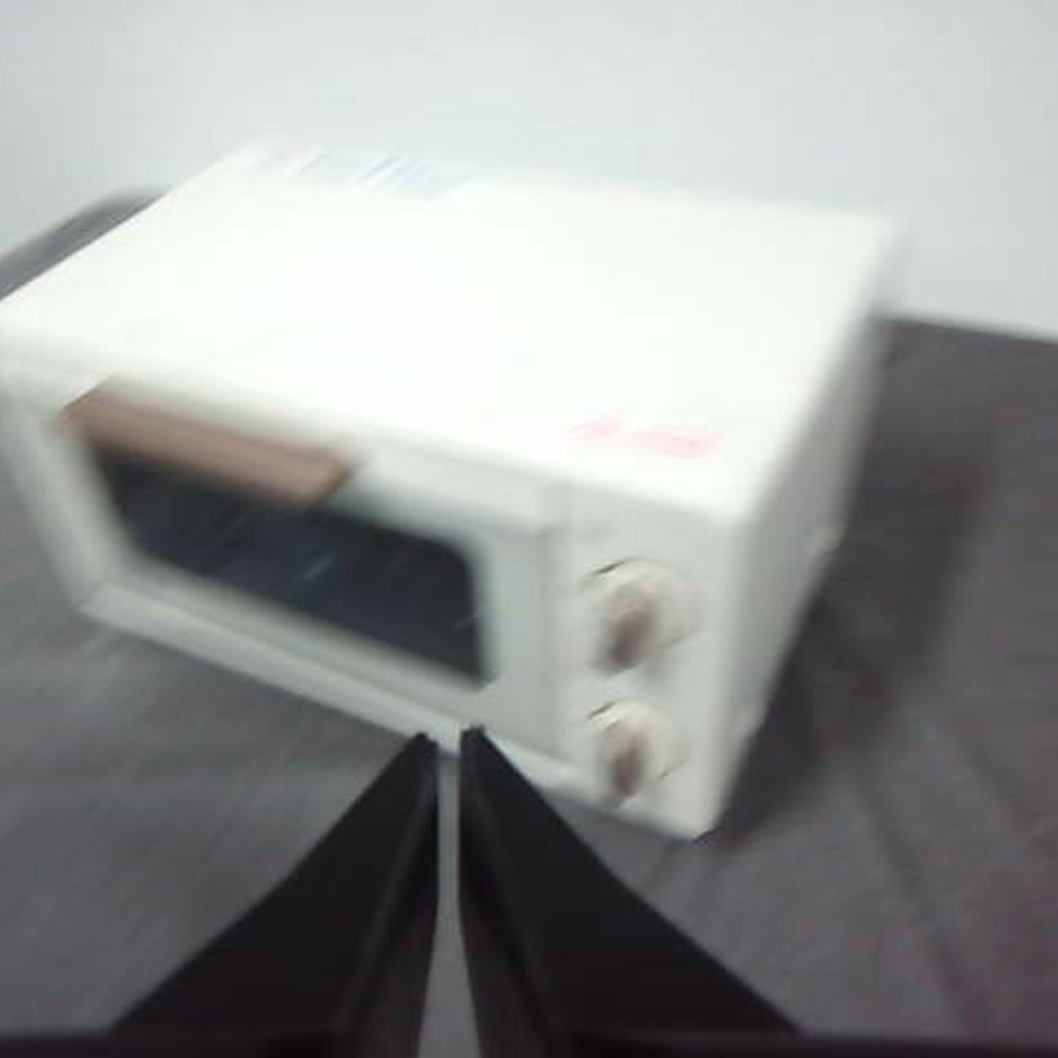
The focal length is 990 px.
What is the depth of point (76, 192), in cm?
109.8
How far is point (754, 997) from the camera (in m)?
0.071
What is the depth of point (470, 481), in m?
0.348
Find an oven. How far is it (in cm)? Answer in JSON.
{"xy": [448, 441], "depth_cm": 34.5}
